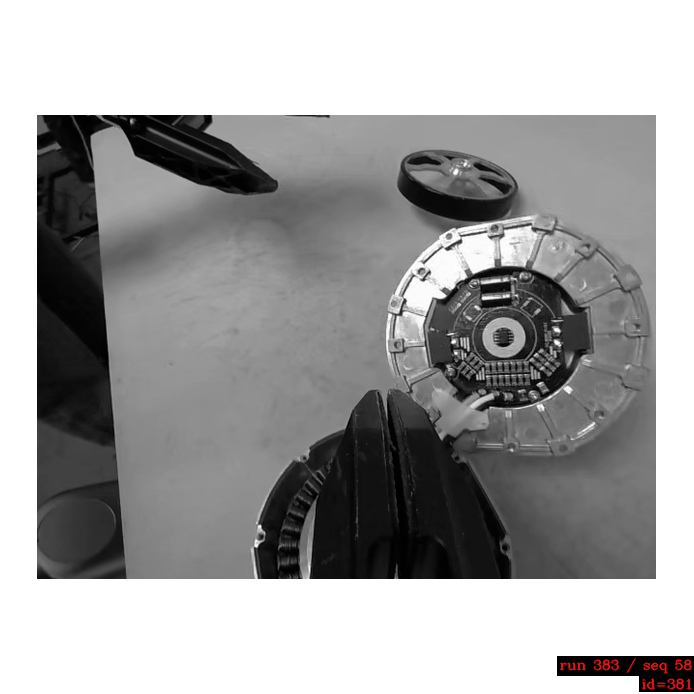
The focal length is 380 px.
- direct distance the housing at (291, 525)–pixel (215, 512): 5.2 cm.
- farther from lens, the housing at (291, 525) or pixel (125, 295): Pixel (125, 295).
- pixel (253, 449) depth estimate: 19.8 cm.
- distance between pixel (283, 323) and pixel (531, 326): 15.3 cm.
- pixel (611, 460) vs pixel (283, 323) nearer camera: Pixel (611, 460).
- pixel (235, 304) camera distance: 27.1 cm.
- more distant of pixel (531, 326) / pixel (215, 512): Pixel (215, 512).
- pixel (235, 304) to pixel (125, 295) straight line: 10.5 cm.
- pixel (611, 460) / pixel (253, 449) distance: 16.3 cm.
